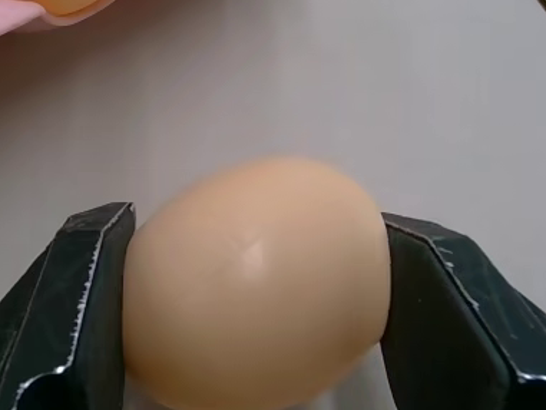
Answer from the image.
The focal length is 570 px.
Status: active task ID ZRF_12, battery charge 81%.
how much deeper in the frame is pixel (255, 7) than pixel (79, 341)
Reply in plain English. Just about 3 inches.
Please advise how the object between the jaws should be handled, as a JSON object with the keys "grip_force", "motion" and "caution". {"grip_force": "gentle", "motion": "slow and smooth", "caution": "The object is likely to be fragile, so avoid squeezing or dropping it."}
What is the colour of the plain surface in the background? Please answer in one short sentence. The surface in the background is light grey.
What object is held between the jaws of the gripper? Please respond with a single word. Egg
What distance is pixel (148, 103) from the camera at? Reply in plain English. It's roughly 5 inches from the lens.
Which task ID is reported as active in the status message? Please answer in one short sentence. The active task ID is ZRF_12.
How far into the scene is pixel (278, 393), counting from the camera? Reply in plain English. Estimated at 3 inches.
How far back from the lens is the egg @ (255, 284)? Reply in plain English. It's 3 inches away.
